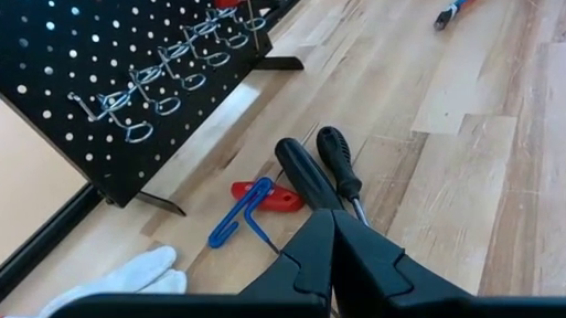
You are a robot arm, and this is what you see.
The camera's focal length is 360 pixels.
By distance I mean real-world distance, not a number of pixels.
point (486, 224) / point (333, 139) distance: 5.9 inches
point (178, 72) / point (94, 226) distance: 7.8 inches
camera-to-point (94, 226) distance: 16.0 inches
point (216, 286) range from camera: 11.5 inches
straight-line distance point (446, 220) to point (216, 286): 7.5 inches
